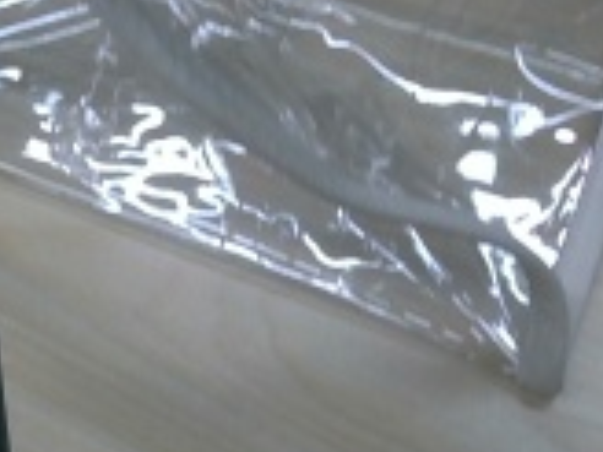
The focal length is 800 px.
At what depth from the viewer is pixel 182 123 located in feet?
0.792

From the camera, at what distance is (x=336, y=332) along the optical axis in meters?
0.205

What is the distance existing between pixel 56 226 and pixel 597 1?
7.12 inches

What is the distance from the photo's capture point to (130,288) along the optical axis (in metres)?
0.214

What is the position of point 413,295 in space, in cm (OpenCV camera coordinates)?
(2.9, 1.9, 21.0)

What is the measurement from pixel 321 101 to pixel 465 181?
0.050 metres

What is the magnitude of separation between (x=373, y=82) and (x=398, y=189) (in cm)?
3.9

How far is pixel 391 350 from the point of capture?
20.2cm

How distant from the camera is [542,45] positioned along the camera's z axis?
252 mm

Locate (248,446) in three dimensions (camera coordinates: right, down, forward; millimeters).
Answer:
(-13, 54, 191)

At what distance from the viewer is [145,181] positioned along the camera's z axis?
231 millimetres

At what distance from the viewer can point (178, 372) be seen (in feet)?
0.660

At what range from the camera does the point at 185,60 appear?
254 mm

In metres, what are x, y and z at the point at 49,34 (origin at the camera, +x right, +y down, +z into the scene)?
(-0.080, -0.060, 0.261)

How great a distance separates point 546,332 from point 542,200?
1.58 inches

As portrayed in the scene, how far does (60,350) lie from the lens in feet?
0.674

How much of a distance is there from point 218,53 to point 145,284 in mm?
82

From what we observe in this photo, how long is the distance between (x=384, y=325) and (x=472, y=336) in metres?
0.023

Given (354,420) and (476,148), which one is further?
(476,148)

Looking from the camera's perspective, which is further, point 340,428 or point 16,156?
point 16,156

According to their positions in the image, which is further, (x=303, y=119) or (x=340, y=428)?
(x=303, y=119)
